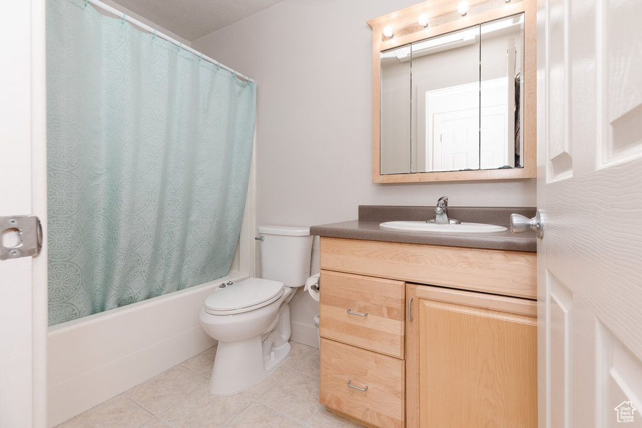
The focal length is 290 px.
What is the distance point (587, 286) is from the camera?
1.22ft

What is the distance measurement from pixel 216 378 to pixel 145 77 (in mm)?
1653

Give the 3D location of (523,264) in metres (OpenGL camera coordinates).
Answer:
(0.62, -0.15, -0.88)

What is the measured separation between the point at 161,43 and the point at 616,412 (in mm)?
2123

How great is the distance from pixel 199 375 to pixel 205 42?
2.50 m

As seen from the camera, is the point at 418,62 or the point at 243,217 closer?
the point at 418,62

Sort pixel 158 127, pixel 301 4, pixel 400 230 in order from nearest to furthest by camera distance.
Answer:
pixel 400 230 < pixel 158 127 < pixel 301 4

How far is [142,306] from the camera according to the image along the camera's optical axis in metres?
1.56

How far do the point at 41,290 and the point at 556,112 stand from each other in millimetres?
1035

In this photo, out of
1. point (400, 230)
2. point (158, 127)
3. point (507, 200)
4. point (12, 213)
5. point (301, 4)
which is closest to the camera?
point (12, 213)

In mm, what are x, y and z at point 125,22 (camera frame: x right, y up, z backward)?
(-990, 969, -1448)

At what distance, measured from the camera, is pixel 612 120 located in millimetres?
311

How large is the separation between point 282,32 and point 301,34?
17cm

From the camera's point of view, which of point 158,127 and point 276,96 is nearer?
point 158,127

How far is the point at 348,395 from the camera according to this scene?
1209 millimetres

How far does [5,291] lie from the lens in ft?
1.68

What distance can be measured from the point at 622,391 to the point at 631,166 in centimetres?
23

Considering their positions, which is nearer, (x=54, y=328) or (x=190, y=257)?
(x=54, y=328)

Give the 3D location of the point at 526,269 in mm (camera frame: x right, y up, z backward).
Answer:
(630, -169, -876)

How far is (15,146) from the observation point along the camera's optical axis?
1.72 ft

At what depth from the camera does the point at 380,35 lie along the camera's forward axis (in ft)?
5.20

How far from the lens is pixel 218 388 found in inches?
58.1

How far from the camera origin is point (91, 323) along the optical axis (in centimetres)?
137
